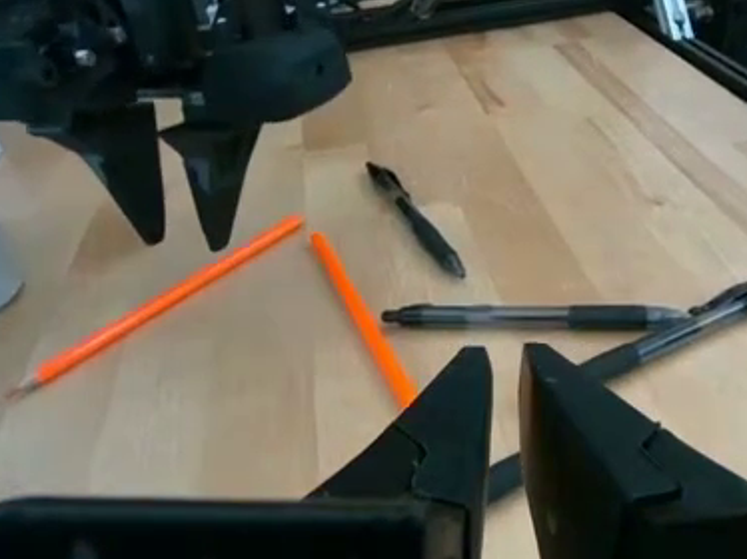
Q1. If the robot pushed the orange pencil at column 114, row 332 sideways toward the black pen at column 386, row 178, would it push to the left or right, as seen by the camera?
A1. Right

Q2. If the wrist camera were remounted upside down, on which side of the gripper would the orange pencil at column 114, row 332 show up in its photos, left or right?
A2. Right

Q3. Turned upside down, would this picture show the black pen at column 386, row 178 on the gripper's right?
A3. Yes

